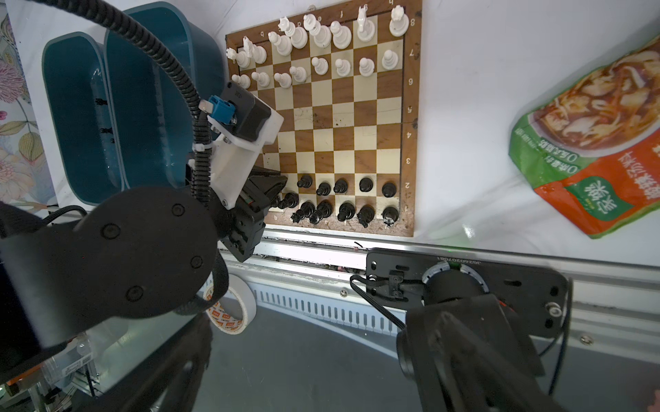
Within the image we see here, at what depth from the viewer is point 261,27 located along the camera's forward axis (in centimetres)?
28.3

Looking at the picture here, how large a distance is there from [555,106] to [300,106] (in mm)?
247

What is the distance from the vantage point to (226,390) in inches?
18.59

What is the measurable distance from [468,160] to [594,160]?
9.3 cm

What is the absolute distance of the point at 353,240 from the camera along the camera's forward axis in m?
0.310

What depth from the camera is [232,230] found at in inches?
8.87

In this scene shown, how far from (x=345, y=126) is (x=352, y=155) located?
3.2 centimetres

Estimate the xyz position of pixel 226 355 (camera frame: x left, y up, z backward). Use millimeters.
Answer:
(188, -295, -452)

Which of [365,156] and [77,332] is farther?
[365,156]

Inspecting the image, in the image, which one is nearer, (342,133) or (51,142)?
(342,133)

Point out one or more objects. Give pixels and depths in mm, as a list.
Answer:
- tape roll [229,310]: 420 mm
- snack packet [589,142]: 197 mm

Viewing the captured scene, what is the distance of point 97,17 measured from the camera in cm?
10.8

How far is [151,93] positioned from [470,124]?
0.454 meters

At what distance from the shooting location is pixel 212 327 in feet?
1.469

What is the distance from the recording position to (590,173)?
20.0 centimetres

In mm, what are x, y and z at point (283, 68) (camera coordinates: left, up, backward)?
(48, 146, -282)

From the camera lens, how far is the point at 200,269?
0.407ft

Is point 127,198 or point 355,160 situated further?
point 355,160
